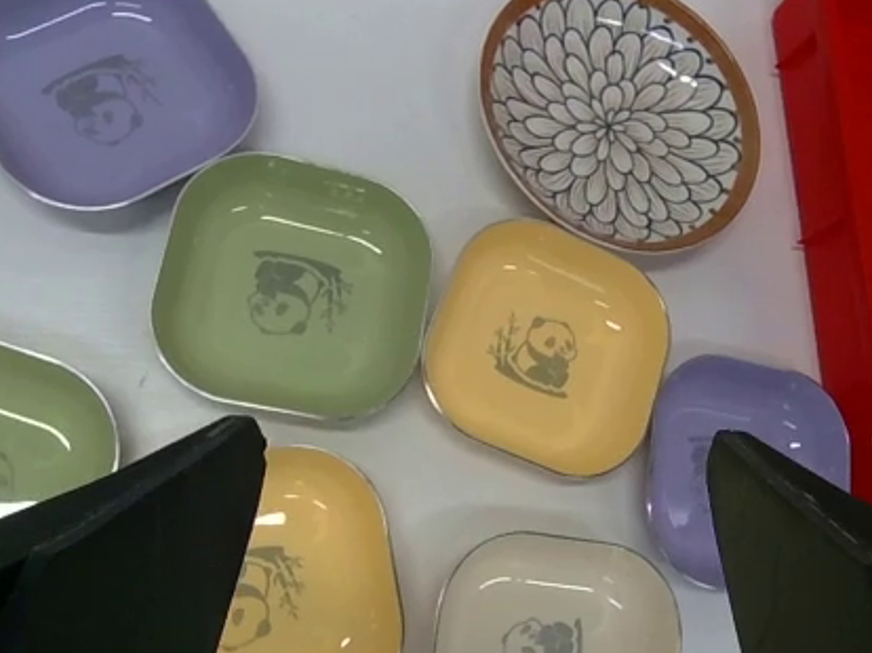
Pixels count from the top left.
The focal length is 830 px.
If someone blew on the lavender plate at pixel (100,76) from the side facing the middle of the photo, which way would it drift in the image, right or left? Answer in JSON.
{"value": "left"}
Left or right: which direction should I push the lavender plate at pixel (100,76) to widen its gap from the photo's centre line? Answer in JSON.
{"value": "left"}
